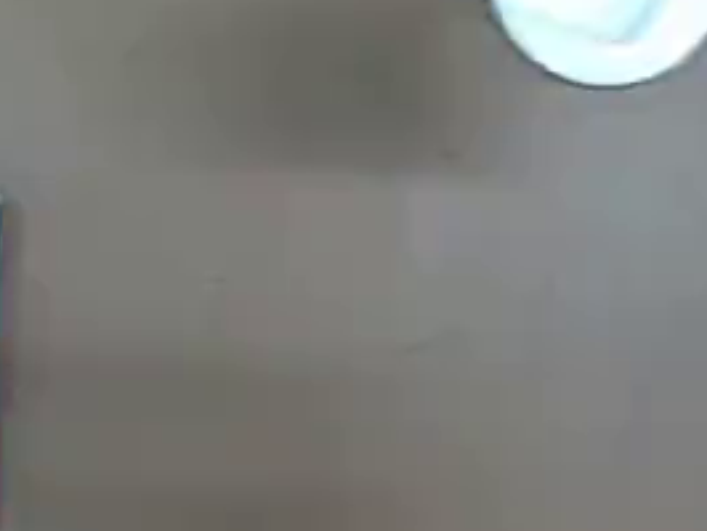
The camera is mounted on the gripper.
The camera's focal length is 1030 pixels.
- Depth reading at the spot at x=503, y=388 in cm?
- Approximately 62.3 cm.
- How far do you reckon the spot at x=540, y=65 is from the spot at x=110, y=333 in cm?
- Approximately 30.8 cm.
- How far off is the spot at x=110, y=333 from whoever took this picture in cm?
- Approximately 64.5 cm.
